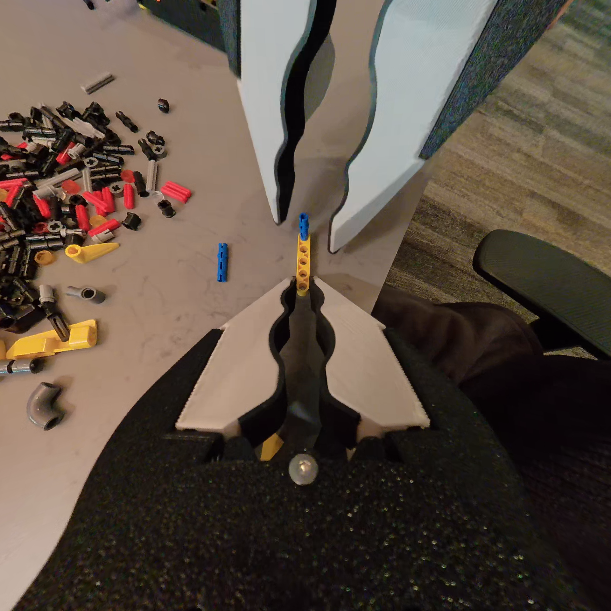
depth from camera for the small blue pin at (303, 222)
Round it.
The small blue pin at (303, 222) is at a depth of 6 inches.

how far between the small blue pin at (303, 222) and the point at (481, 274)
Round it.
Straight-line distance, the small blue pin at (303, 222) to the point at (481, 274): 10 inches.

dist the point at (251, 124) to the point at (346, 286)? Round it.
The point at (251, 124) and the point at (346, 286) are 4 inches apart.

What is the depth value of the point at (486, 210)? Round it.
The estimated depth of the point at (486, 210) from the camera is 46 inches.

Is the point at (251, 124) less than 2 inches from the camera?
no

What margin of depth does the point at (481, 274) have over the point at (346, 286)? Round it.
The depth offset of the point at (481, 274) relative to the point at (346, 286) is 5 inches.

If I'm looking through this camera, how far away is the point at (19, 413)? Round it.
The distance from the camera to the point at (19, 413) is 5 inches.

